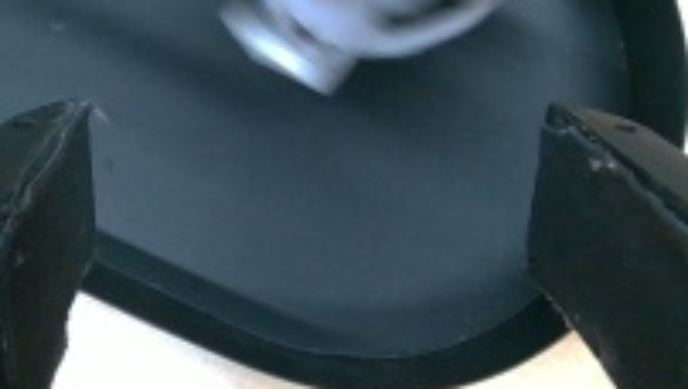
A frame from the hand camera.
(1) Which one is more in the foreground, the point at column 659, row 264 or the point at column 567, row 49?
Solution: The point at column 659, row 264.
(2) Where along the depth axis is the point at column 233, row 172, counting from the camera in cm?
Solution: 20.9cm.
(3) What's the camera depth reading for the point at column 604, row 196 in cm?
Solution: 9.0cm.
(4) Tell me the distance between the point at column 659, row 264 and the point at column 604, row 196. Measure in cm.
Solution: 1.2cm.
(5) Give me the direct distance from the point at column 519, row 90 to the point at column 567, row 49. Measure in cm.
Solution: 1.8cm.
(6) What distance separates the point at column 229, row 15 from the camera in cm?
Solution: 20.6cm.
